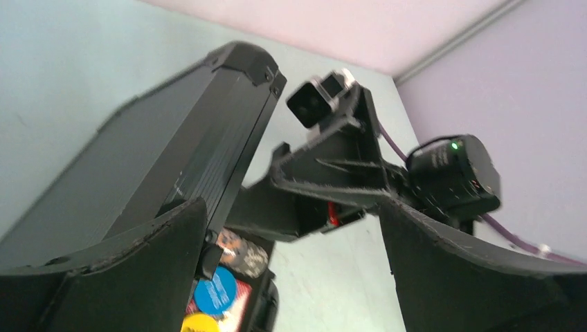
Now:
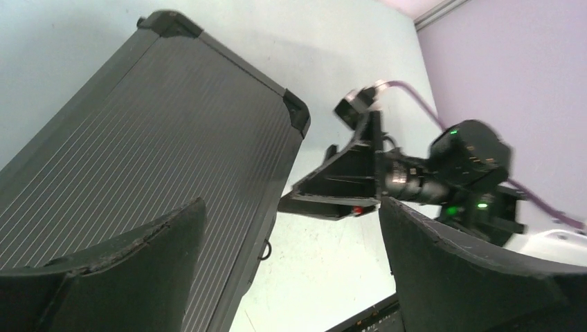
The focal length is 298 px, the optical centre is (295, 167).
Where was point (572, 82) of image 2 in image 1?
[548, 129]
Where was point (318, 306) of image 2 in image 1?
out of view
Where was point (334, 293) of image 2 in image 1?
out of view
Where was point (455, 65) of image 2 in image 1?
[436, 116]
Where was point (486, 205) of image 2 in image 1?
hidden
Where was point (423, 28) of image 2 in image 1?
[402, 83]
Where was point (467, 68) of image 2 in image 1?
[448, 118]
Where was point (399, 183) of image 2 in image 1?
hidden
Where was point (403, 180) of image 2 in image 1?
hidden
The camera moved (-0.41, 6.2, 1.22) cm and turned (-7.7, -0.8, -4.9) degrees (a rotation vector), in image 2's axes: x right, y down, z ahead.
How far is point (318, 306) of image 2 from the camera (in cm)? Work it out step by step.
Match in image 1: out of view, so can't triangulate
Estimated depth ≈ 46.1 cm
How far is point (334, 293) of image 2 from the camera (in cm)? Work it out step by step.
Match in image 1: out of view, so can't triangulate
Estimated depth ≈ 48.7 cm
